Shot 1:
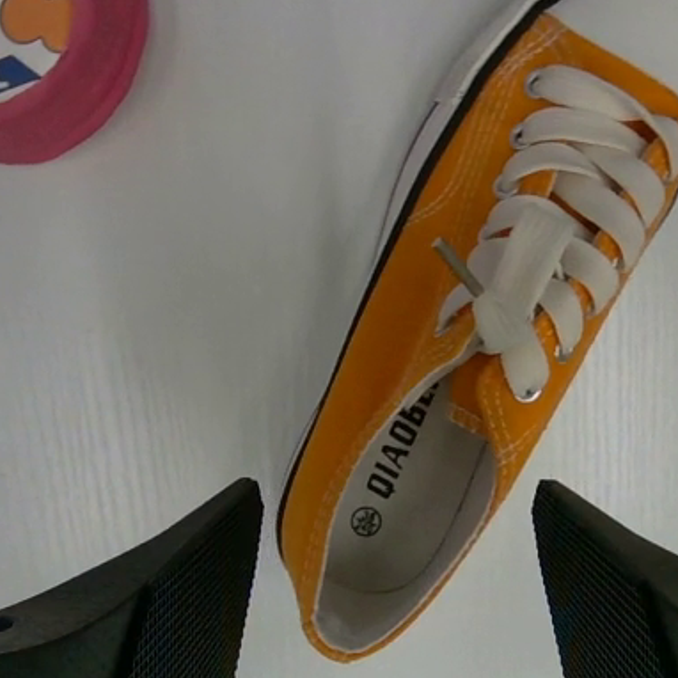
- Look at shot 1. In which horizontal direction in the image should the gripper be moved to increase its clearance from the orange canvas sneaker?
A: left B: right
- A
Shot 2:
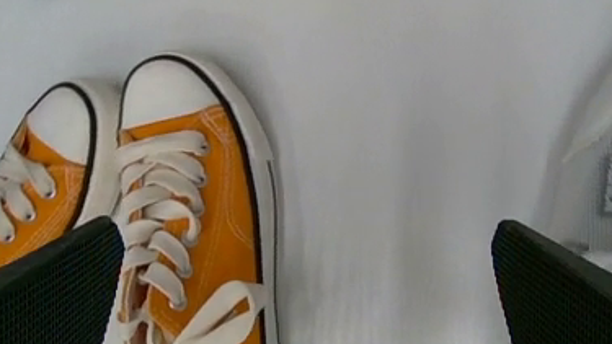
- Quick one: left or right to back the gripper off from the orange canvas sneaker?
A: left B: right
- B
